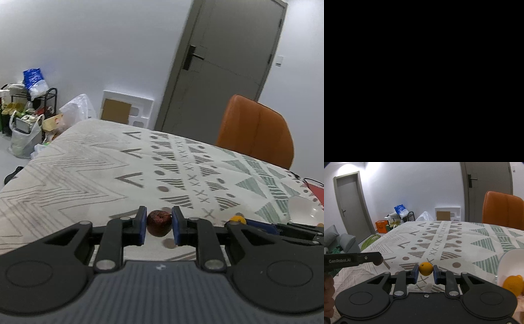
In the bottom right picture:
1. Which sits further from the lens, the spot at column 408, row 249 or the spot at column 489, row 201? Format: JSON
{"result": "spot at column 489, row 201"}
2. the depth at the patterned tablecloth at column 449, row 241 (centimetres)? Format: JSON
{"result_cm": 28.2}
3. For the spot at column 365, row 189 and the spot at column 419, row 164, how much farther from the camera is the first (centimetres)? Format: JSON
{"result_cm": 62.4}
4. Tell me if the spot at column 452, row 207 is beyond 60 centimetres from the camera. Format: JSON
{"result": true}
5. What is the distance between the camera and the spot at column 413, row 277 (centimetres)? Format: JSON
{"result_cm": 9.2}
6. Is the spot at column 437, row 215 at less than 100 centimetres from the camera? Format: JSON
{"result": false}
